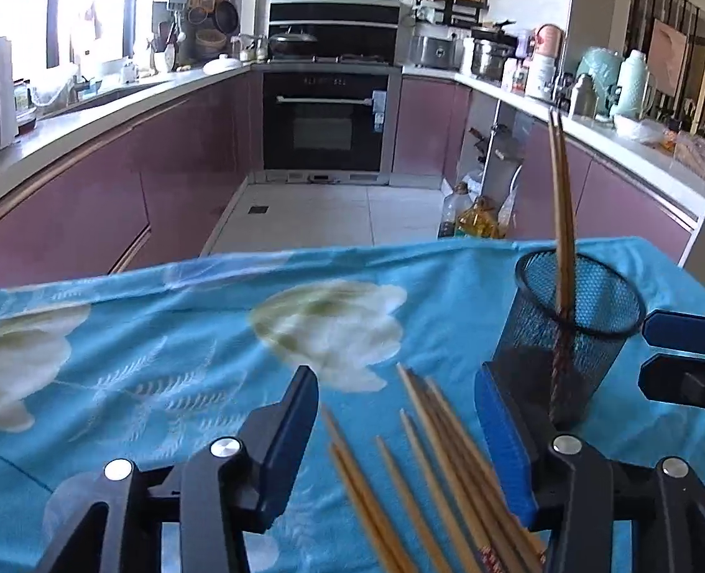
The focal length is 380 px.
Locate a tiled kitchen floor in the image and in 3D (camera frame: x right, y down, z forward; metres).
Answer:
(323,216), at (-0.161, -0.379, 2.073)

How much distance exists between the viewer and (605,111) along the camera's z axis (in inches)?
49.34

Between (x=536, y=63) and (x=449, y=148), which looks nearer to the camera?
(x=536, y=63)

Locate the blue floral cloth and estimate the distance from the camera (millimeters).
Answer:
(143, 372), 251 millimeters

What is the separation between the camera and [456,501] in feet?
0.61

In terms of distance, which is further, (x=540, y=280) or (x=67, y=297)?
(x=67, y=297)

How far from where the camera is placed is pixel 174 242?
1.28 m

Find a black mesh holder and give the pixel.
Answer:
(575,328)

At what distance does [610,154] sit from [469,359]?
0.81m

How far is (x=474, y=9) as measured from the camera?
2.14 metres

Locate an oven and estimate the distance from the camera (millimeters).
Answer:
(323,123), 2203 millimeters

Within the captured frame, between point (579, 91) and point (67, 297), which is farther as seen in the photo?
point (579, 91)

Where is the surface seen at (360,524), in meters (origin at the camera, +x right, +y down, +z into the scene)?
(0.001, 0.129, 0.178)

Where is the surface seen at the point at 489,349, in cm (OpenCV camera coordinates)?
(10.9, 5.1, 29.2)

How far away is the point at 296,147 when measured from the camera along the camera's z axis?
2.29 meters

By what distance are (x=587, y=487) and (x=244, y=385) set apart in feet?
0.77

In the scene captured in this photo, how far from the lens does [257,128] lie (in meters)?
2.18

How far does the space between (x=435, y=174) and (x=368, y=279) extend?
7.403ft

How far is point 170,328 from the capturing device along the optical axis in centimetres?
28.9

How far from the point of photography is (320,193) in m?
2.32

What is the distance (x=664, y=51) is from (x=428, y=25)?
94.06 inches
